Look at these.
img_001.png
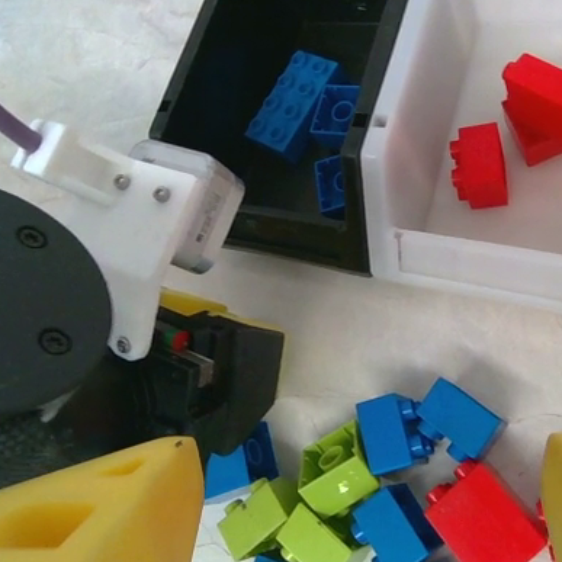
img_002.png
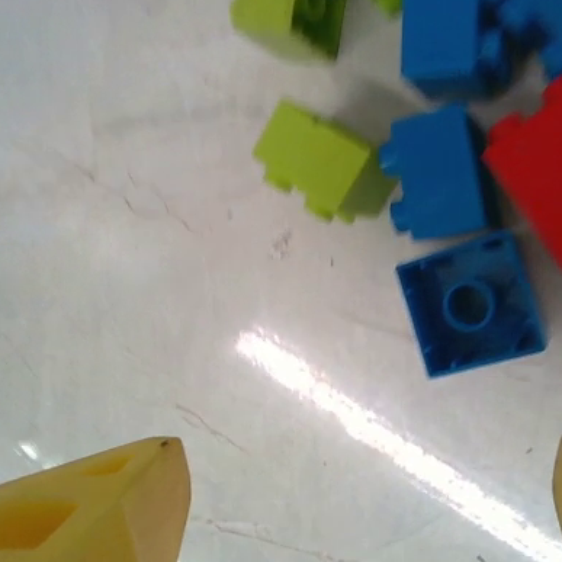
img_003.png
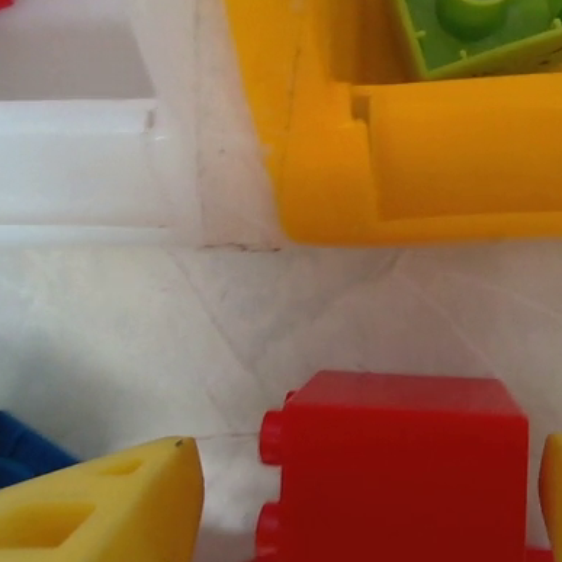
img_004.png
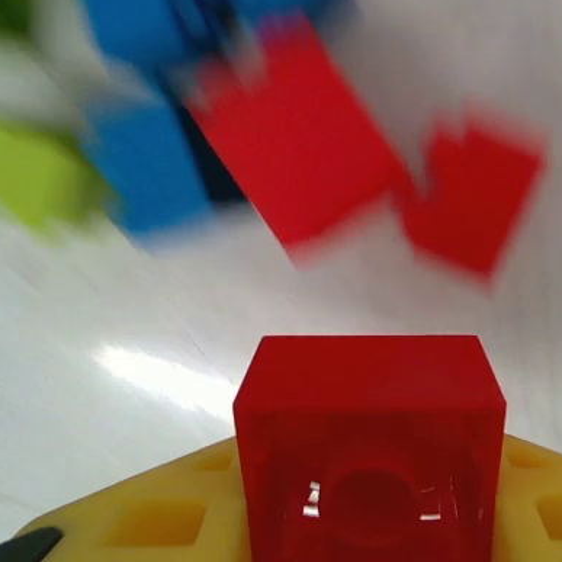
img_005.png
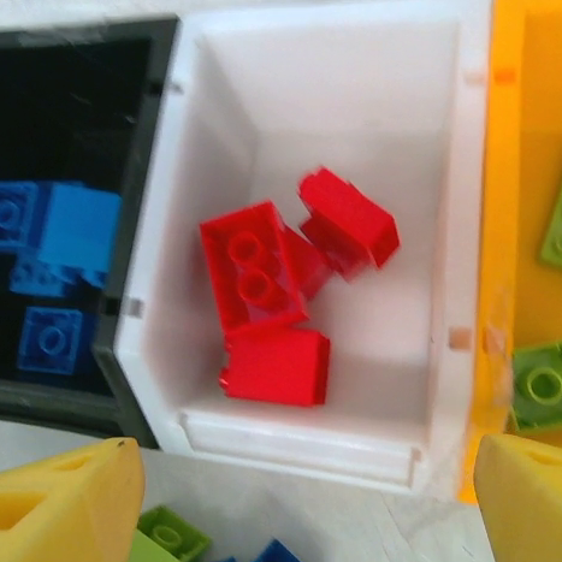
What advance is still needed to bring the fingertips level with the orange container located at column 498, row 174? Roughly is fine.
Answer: 8 cm from the fingertips.
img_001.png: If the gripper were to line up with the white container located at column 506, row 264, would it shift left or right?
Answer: Right!
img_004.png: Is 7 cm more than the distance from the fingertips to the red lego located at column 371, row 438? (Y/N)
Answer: Y
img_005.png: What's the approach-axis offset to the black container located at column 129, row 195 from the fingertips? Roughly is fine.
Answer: 11 cm along the approach axis.
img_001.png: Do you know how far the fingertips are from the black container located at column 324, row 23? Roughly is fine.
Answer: Close to 34 cm.
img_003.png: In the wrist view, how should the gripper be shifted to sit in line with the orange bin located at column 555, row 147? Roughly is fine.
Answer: Go 2 cm to the right and 5 cm up.
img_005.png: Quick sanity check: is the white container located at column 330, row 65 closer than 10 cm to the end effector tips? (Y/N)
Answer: N
